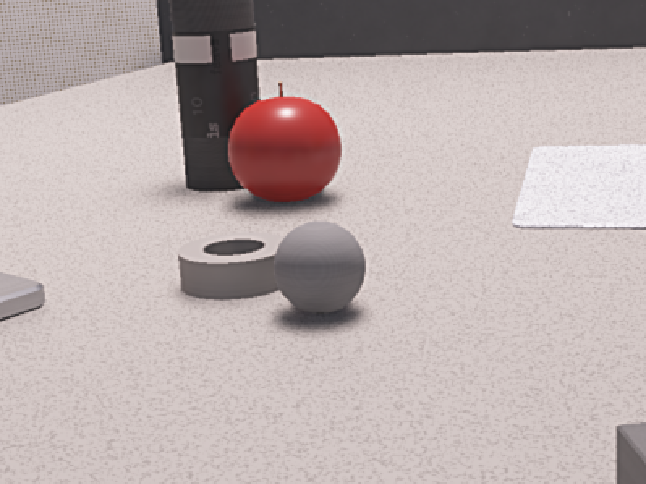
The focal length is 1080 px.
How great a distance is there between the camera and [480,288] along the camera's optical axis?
0.523 meters

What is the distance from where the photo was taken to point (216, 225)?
0.678 metres

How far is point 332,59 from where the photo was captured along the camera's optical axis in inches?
66.97

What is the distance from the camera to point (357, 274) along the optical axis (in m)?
0.487

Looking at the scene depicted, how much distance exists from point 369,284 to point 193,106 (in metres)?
0.278

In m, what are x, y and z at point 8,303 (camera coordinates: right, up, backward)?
(-0.151, -0.030, -0.518)

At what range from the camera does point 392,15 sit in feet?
5.504

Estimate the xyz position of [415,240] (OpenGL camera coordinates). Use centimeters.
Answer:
(5.3, 0.1, -61.6)

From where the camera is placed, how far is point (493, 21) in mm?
1634

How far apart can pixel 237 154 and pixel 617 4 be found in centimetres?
103.9

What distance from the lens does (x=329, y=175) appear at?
71.4 cm

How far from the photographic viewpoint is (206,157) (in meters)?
0.771
